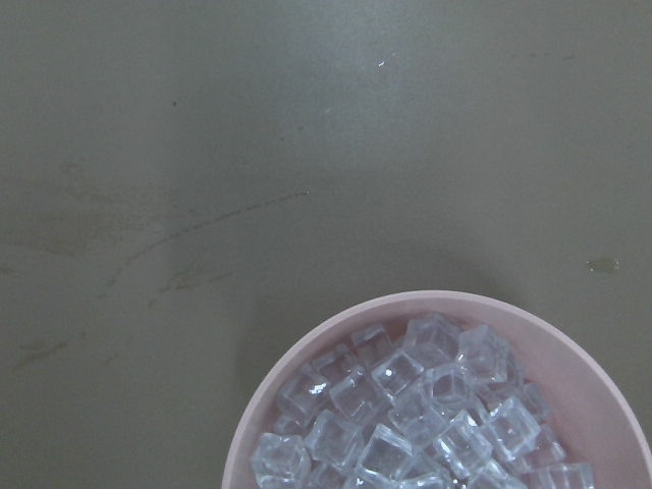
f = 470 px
Would the ice at (333, 442) make it through a 70 mm-wide passage? Answer: Yes
How far away does the pink bowl at (594, 422) sit from the point where this was shot in millimeters? Answer: 239 mm
